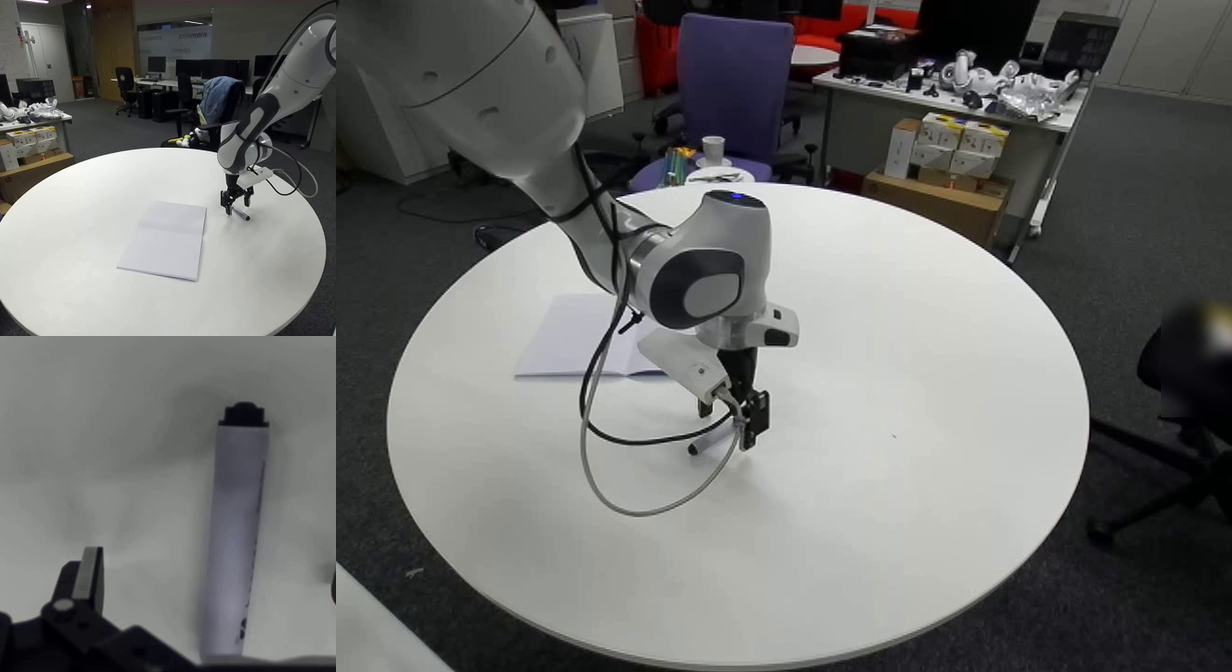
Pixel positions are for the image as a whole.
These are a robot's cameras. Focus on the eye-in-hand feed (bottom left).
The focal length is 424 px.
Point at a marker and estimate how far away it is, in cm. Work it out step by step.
Pixel: (235, 535)
Opposite edges: (208, 530), (258, 535)
Size in pixels = sqrt((258 - 208)^2 + (535 - 530)^2) = 50 px
True size: about 1.7 cm
Depth = focal length * true size / size in pixels = 424 * 1.7 / 50 = 14.4 cm
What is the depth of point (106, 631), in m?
0.104
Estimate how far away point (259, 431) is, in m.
0.137
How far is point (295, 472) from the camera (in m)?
0.154
